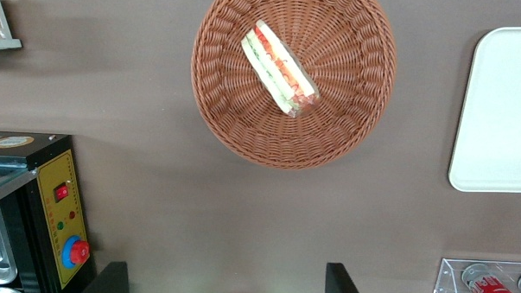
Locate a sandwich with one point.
278,69
